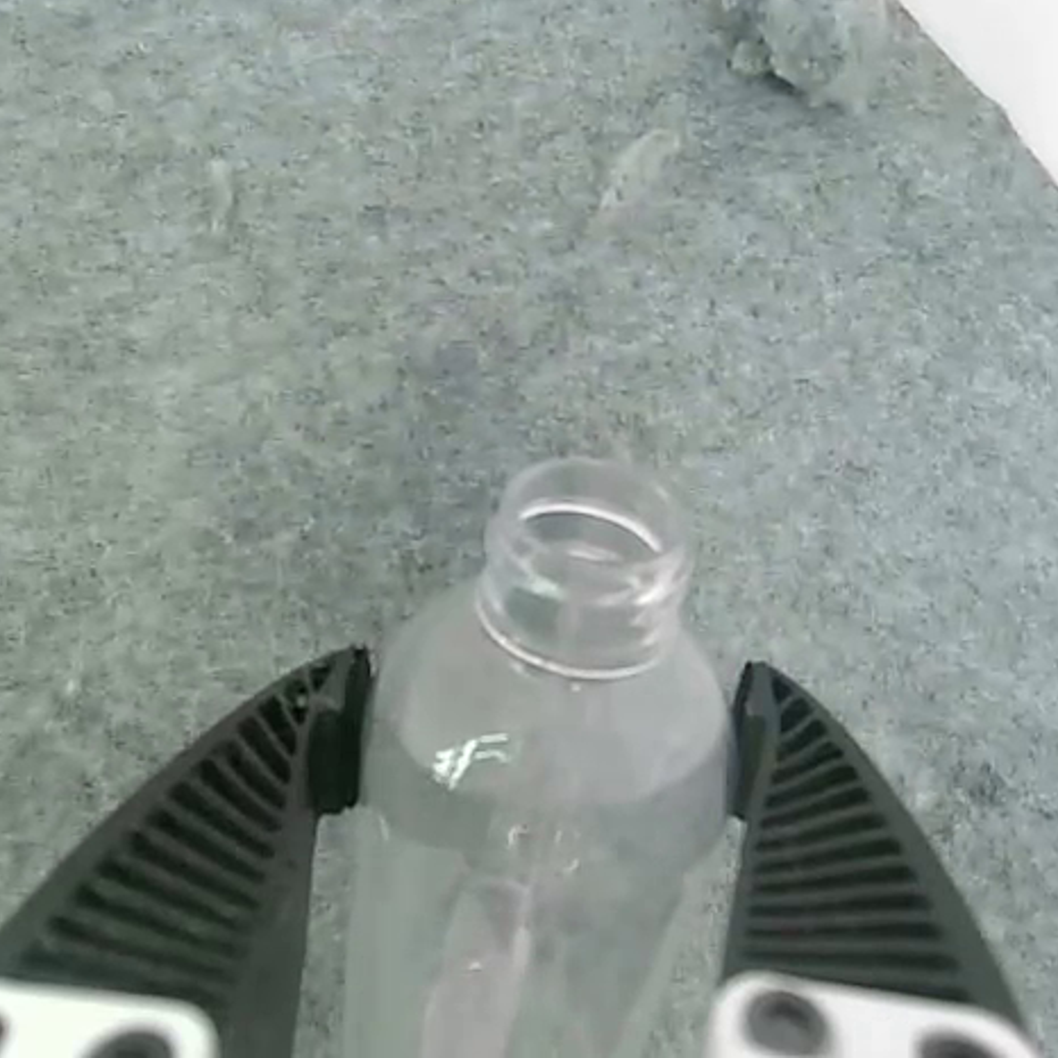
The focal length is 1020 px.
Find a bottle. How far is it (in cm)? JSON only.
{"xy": [546, 773], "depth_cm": 12.0}
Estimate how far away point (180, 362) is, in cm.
29.5
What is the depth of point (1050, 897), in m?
0.30
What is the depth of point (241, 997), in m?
0.08
